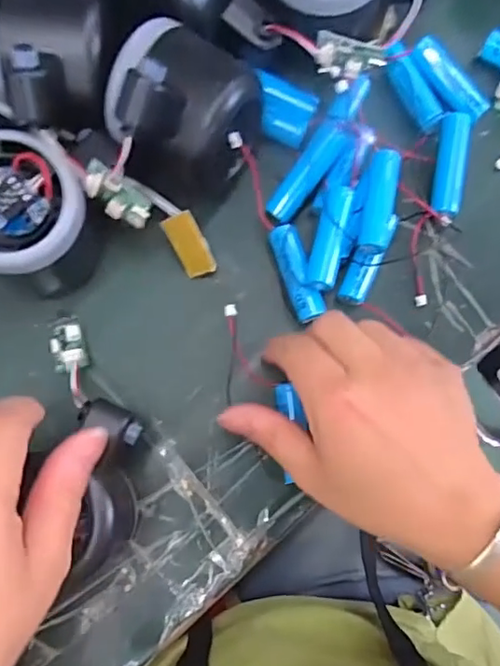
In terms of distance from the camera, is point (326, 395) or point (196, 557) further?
point (196, 557)

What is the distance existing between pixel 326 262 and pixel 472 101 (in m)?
0.12

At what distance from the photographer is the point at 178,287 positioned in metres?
0.30

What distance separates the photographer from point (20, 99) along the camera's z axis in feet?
0.83

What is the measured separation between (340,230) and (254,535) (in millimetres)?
157

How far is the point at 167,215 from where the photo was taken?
0.957 ft

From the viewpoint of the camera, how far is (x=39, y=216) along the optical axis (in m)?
0.26

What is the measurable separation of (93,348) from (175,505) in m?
0.09

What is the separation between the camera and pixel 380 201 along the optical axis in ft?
0.96

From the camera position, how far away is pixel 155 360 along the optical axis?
29.6 centimetres

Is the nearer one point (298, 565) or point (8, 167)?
point (8, 167)

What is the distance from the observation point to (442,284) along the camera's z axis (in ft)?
1.00

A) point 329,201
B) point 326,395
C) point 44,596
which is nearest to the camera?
point 44,596

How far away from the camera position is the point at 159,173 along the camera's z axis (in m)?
0.29

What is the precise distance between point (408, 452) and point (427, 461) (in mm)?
10

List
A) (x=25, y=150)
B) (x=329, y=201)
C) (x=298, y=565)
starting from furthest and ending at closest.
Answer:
(x=298, y=565) > (x=329, y=201) > (x=25, y=150)

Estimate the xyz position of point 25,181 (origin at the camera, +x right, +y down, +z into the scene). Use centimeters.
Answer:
(-9.5, -6.1, 26.0)

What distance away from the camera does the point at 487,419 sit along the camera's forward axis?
1.03 meters

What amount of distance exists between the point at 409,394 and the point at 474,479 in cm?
4.8

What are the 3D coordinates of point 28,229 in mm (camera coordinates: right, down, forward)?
(-94, -41, 257)

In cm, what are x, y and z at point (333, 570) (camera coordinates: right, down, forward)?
(6.8, 19.5, 43.3)

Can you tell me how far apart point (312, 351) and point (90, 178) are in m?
0.12

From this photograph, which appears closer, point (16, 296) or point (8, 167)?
point (8, 167)
